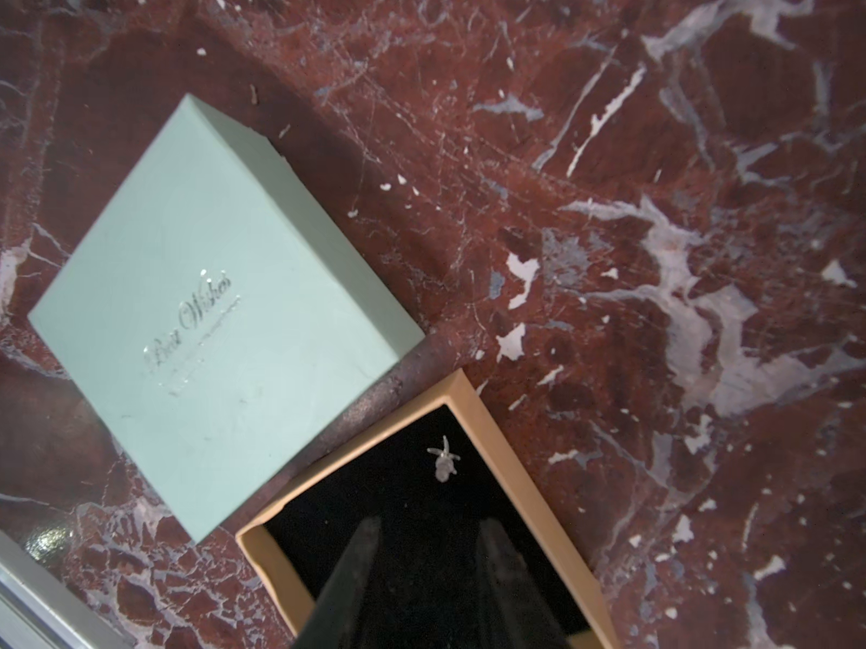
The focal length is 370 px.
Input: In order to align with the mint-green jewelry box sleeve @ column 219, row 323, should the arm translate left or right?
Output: Left
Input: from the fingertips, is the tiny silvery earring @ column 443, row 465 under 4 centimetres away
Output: Yes
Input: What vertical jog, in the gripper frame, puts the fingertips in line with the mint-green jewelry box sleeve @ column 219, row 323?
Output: Up: 4.1 centimetres
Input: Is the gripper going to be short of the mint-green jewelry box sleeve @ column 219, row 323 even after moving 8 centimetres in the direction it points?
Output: No
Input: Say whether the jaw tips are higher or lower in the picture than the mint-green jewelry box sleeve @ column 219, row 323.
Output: Lower
